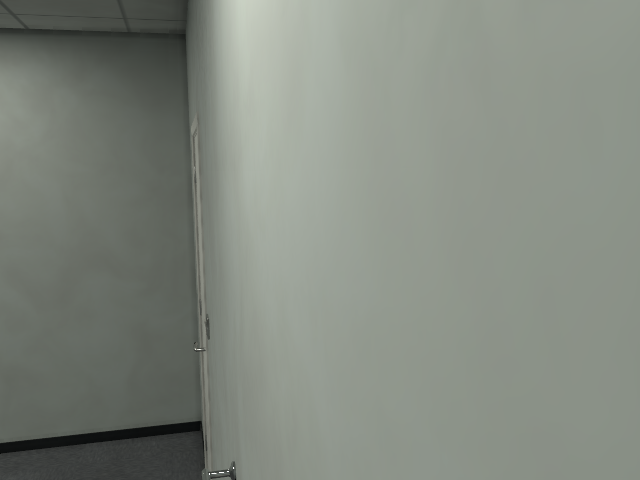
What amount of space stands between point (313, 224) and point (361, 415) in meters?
0.161

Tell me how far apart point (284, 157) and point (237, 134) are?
0.440 meters

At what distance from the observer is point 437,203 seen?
243 mm

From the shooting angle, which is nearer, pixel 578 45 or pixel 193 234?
pixel 578 45

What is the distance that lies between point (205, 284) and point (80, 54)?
2114 mm

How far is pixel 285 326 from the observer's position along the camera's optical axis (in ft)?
2.014

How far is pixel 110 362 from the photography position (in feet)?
13.184

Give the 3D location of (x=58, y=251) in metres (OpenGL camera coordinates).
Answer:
(-1.689, -0.074, -3.866)

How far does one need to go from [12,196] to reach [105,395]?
1.435 meters

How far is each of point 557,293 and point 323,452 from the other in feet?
1.119

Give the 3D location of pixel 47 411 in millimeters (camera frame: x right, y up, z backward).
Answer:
(-1803, -1134, -3958)

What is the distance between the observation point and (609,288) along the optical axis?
0.147 metres

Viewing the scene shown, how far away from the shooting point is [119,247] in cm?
395.1

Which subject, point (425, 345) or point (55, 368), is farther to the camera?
point (55, 368)

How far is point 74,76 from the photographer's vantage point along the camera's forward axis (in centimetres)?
377.5

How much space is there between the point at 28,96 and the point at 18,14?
21.20 inches

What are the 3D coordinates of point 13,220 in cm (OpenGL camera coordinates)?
(-193.8, 12.3, -378.4)

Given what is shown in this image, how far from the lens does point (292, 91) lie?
1.720 ft

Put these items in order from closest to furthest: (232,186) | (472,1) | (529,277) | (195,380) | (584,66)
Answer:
1. (584,66)
2. (529,277)
3. (472,1)
4. (232,186)
5. (195,380)

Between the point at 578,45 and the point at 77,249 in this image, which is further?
the point at 77,249

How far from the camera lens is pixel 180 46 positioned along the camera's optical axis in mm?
3903

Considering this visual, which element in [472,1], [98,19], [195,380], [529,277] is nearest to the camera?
[529,277]

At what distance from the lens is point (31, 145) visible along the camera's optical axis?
12.338 feet
